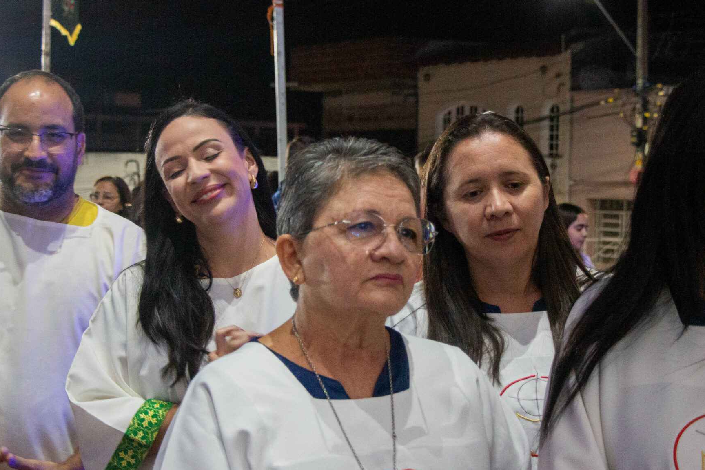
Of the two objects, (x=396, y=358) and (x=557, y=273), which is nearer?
(x=396, y=358)

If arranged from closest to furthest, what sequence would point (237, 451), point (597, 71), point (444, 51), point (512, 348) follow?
1. point (237, 451)
2. point (512, 348)
3. point (597, 71)
4. point (444, 51)

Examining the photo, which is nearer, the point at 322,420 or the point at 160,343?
the point at 322,420

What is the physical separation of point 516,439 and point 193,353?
1019mm

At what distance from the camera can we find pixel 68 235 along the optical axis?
311 centimetres

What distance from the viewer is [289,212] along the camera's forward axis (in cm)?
194

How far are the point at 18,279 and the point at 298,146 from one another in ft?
12.0

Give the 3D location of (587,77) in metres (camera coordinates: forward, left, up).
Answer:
(21.93, -6.24, 4.17)

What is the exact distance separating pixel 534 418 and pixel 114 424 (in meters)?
1.23

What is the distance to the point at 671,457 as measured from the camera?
157 centimetres

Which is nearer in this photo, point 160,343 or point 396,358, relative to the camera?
point 396,358

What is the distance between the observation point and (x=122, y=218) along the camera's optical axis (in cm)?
322

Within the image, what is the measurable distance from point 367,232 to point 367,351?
30cm

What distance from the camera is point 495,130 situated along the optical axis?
2558 mm

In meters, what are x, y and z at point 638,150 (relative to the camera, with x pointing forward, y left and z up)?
(16.41, -5.70, 1.68)

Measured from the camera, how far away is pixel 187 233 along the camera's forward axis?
9.19 ft

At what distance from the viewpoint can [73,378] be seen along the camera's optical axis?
2535 millimetres

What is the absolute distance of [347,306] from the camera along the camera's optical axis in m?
1.82

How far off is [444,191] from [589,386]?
3.30 feet

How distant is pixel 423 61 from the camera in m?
26.5

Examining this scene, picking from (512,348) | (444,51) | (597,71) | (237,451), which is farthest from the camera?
(444,51)

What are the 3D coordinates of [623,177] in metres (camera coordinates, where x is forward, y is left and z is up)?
(21.70, -7.16, 1.50)

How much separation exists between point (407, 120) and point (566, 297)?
83.0ft
